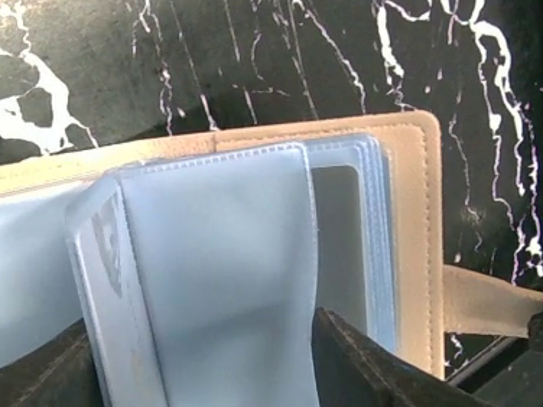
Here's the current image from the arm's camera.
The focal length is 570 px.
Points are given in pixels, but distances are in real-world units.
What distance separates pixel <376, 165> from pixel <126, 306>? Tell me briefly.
About 72 mm.
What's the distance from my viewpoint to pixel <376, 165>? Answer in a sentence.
I'd say 148 mm.
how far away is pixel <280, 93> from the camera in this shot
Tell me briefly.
Close to 190 mm.
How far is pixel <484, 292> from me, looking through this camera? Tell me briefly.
Looks like 150 mm.
